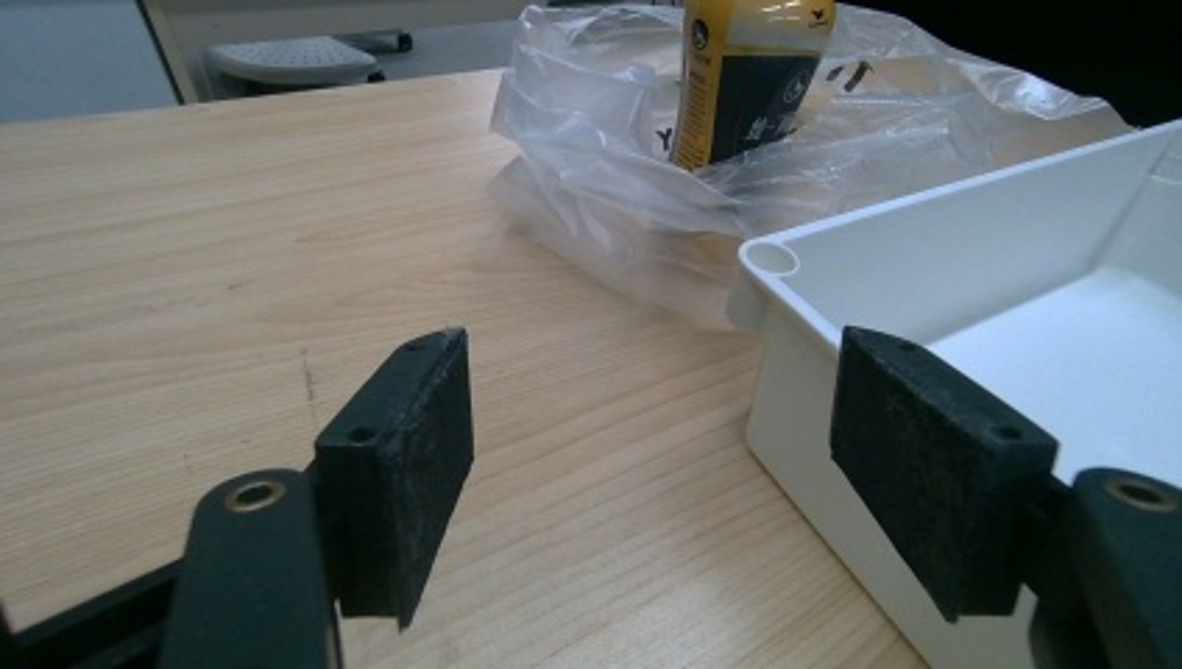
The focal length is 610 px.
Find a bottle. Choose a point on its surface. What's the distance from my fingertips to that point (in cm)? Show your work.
Where the fingertips would meet: at (643, 375), depth ≈ 11.4 cm
Bottle: at (756, 40), depth ≈ 22.4 cm
Forward = object depth - fingertip depth = 22.4 - 11.4 = 11.0 cm
Right of the fingertips ≈ 5.2 cm
Down from the fingertips ≈ -11.7 cm
Total distance = sqrt(forward^2 + right^2 + down^2) = sqrt(11.0^2 + 5.2^2 + (-11.7)^2) = 16.9 cm
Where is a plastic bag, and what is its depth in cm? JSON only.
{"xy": [921, 115], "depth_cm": 23.0}
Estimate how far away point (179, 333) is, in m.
0.253
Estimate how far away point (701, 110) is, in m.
0.254
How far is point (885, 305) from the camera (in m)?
0.246
